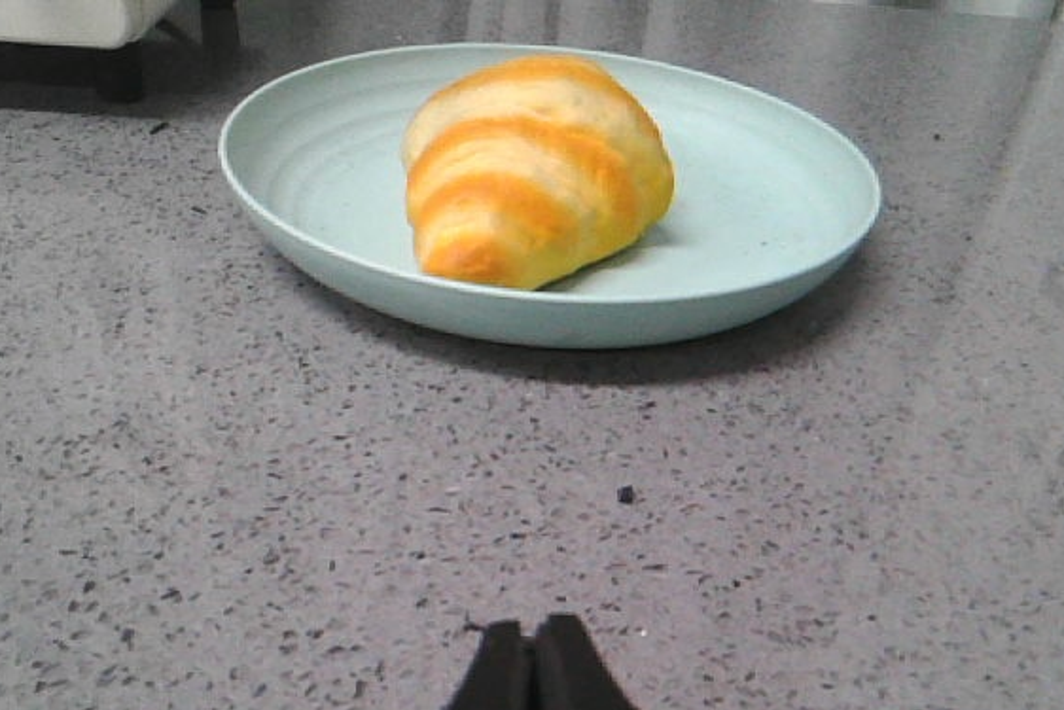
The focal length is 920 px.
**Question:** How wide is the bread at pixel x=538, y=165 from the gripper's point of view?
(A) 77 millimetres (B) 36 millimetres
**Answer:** A

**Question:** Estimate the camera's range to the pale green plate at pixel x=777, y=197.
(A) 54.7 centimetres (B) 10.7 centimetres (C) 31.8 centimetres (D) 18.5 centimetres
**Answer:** C

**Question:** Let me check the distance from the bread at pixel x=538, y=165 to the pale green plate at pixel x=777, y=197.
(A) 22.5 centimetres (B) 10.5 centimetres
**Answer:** B

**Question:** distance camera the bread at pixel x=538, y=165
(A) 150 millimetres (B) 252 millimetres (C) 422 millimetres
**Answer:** B

